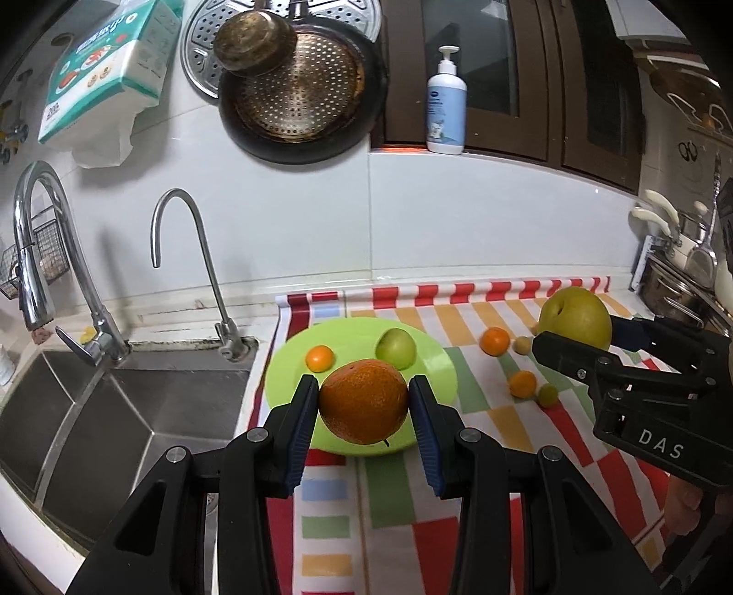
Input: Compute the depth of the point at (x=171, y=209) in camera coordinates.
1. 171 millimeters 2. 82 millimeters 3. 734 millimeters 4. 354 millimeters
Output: 4
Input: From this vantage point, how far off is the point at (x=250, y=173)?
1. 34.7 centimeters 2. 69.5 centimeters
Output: 1
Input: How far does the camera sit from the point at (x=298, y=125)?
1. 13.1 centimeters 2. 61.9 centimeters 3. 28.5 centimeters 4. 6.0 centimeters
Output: 3
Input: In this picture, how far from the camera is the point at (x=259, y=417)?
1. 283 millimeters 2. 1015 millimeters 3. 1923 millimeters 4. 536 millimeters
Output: 1
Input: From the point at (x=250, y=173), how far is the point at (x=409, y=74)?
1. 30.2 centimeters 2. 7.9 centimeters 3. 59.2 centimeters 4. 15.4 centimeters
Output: 1
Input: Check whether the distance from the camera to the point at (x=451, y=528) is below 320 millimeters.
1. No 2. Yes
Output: 2
